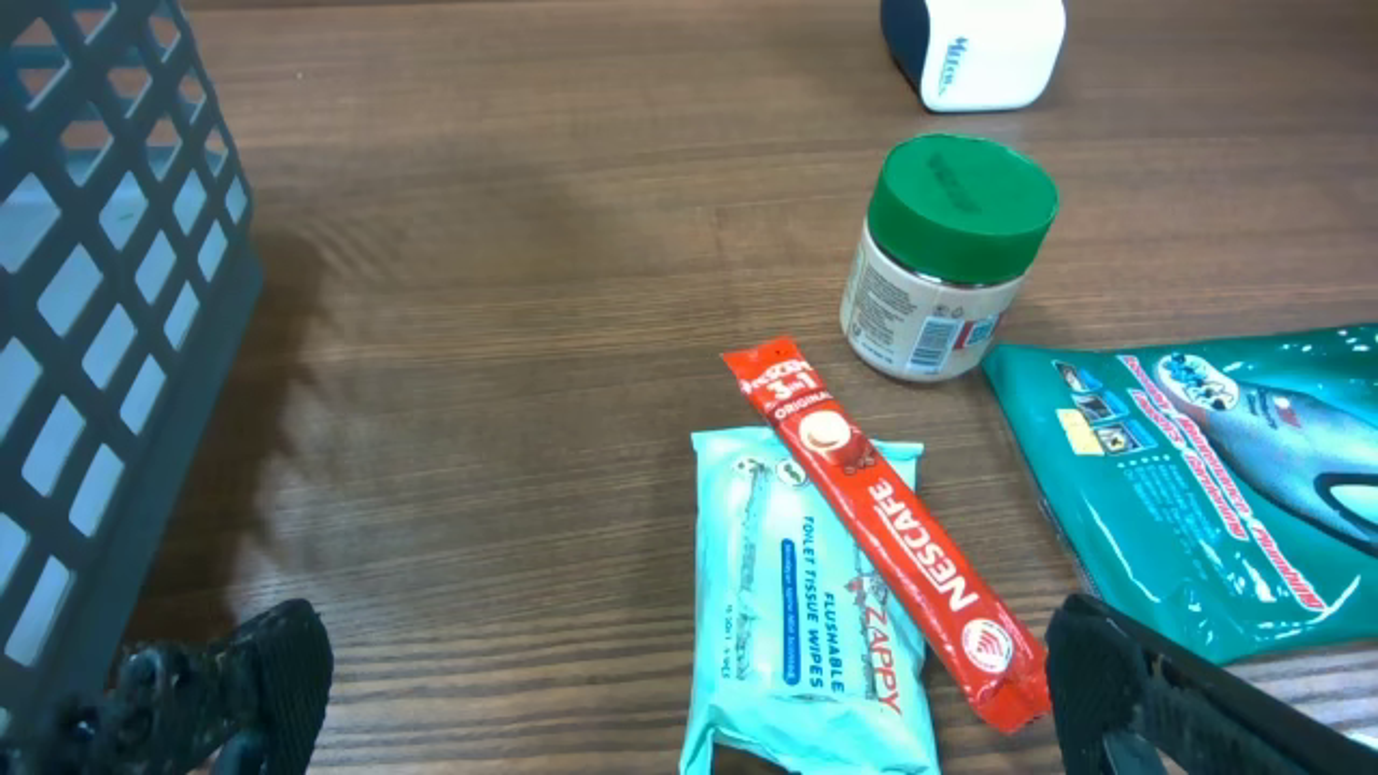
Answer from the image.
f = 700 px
- For moving the red stick packet at [993, 655] to the green-lidded jar, state the direction in the image: up or down.
- Up.
- When the mint wipes packet at [810, 700] is moved to the green-lidded jar, is the motion up or down in the image?
- Up.
- Please say whether the green-lidded jar is narrow enough for gripper fingers that open to 3.1 cm. (Y/N)
- N.
- To sit in the horizontal centre of the image, should the red stick packet at [993, 655] move right or left?
- Left.
